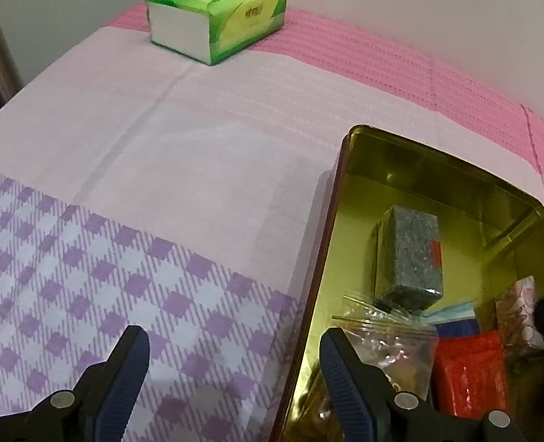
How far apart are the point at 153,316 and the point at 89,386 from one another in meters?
0.10

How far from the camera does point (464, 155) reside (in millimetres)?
289

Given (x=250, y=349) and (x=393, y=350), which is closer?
(x=393, y=350)

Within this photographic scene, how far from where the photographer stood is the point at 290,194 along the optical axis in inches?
9.09

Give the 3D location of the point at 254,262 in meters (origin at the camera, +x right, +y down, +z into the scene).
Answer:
(-0.010, 0.024, 0.199)

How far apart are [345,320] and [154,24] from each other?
0.34m

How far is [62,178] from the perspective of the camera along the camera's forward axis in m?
0.22

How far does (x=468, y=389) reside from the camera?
14.4 centimetres

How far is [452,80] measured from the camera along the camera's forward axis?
0.37 meters

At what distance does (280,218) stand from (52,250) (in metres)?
0.15

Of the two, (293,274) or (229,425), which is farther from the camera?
(293,274)

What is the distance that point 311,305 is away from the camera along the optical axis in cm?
14.1

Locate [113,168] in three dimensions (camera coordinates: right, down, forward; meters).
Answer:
(-0.114, -0.040, 0.226)

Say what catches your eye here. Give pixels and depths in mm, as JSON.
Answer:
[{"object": "green tissue pack", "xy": [220, 14], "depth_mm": 274}]

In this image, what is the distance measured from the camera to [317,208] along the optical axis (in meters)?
0.23

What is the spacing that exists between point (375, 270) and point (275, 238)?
6.6 cm

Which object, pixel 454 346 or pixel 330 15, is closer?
pixel 454 346

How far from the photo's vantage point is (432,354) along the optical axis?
141mm
